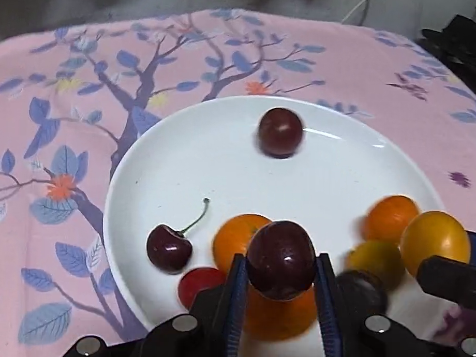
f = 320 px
If the green fruit at <377, 257> were pushed to the right in the image, would it end up nearer the photo's centre?
no
Scanning the picture left to right like English text, which would you reach first, the dark plum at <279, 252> or the red cherry tomato at <196, 280>?
the red cherry tomato
Would a person facing the camera see the red cherry tomato at <196, 280> to the right of the green fruit at <377, 257>?
yes
